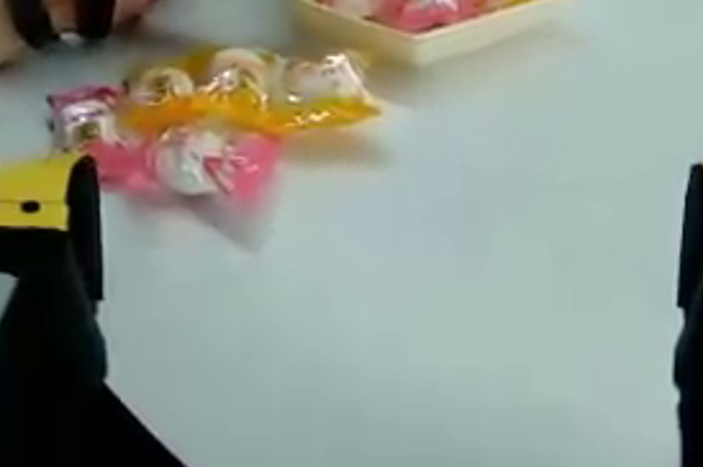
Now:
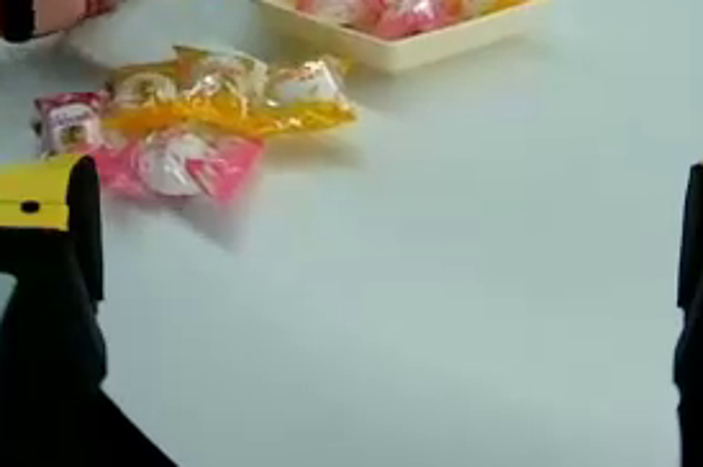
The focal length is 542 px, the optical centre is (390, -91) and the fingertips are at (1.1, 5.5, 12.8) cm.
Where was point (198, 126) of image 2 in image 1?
[216, 122]
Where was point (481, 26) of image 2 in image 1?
[504, 19]
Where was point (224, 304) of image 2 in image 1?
[243, 305]
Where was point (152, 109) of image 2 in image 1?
[169, 105]
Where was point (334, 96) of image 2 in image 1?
[357, 90]
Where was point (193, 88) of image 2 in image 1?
[211, 84]
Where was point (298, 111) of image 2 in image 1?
[320, 106]
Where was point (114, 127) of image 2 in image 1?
[129, 123]
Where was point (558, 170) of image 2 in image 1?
[583, 165]
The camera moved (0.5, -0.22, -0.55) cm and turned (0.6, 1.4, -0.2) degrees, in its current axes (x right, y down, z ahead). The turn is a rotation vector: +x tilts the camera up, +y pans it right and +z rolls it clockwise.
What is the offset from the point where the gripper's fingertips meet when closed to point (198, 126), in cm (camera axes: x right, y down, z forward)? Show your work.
Match in image 1: (216, 122)
Lens distortion: too large to triangulate
Depth by eye: about 23.8 cm
Right of the camera: about -9.4 cm
Down from the camera: about 10.6 cm
Offset = (right, down, depth) - fingertips = (-9.4, 10.6, 23.8) - (1.1, 5.5, 12.8) = (-10.5, 5.1, 11.0) cm
Between the fingers? no
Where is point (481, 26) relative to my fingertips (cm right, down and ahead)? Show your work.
Match in image 1: (504, 19)
Lens distortion: small
Without the rotation = (504, 19) rotated by (-0.6, -1.4, 0.2) degrees = (490, 25)
Shift in x = 490 - 481 = 9 px, too small to triangulate
Depth by eye: about 30.6 cm
Right of the camera: about 5.3 cm
Down from the camera: about 6.8 cm
Offset = (right, down, depth) - fingertips = (5.3, 6.8, 30.6) - (1.1, 5.5, 12.8) = (4.2, 1.3, 17.8) cm
Between the fingers? no
